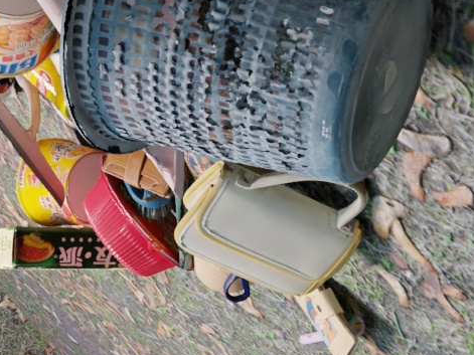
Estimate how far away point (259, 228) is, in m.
0.874
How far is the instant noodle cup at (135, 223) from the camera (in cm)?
121.9
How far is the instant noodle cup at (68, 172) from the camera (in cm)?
135.5
